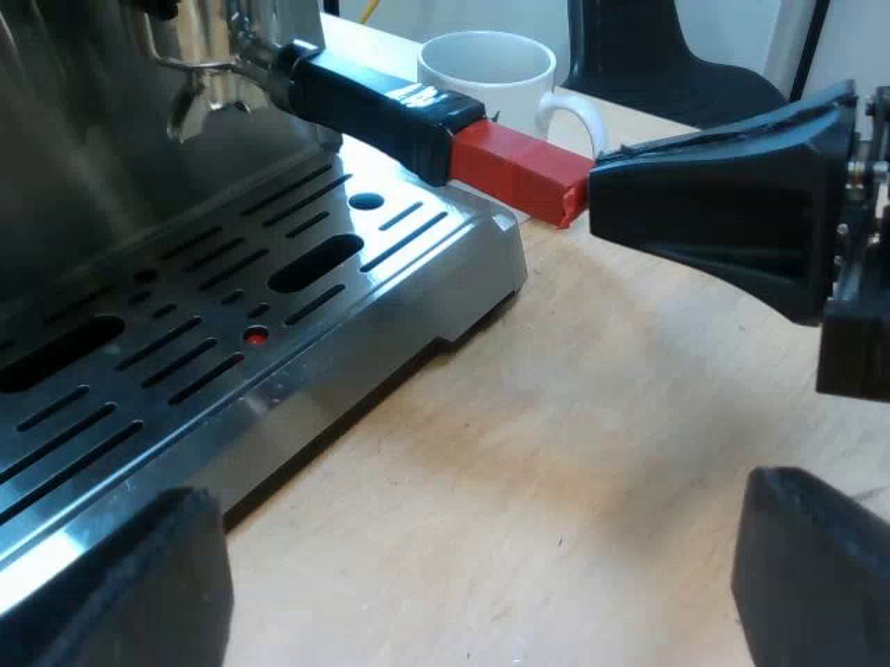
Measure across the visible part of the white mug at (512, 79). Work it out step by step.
Real size ≈ 11.5 cm
Edge pixels: (429, 41), (601, 120)
Size in pixels = √((601 − 429)² + (120 − 41)²) = 189 px
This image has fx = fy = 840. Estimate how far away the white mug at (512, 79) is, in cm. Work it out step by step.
Distance = focal length × real size ÷ size in pixels = 840 × 11.5 ÷ 189 = 51.1 cm
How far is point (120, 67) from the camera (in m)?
0.358
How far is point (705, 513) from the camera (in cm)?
36.1
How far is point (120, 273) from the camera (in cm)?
38.2
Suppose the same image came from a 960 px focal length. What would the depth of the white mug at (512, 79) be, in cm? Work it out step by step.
Distance = focal length × real size ÷ size in pixels = 960 × 11.5 ÷ 189 = 58.4 cm
